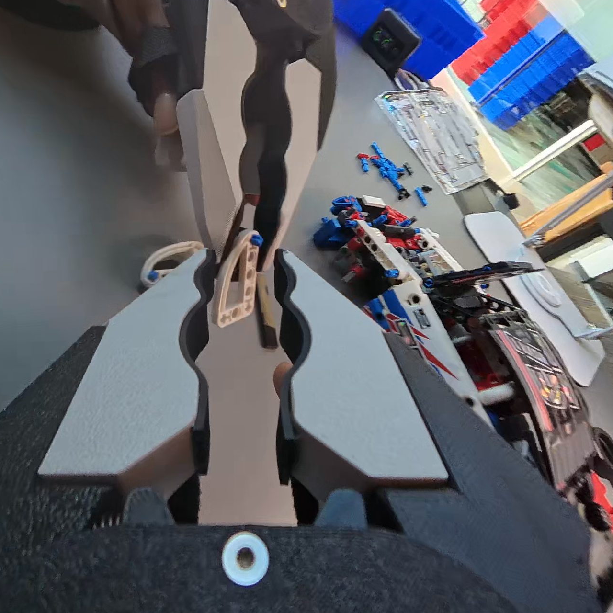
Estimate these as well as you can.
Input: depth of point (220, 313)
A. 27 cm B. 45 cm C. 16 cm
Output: C. 16 cm
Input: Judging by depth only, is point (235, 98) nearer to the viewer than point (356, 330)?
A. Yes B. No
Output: B. No
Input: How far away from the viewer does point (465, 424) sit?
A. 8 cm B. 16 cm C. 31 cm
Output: A. 8 cm
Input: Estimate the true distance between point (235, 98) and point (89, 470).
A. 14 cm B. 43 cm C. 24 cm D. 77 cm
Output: A. 14 cm
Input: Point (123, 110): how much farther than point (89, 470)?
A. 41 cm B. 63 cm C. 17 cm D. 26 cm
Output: C. 17 cm
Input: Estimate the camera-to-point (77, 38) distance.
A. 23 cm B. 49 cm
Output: A. 23 cm
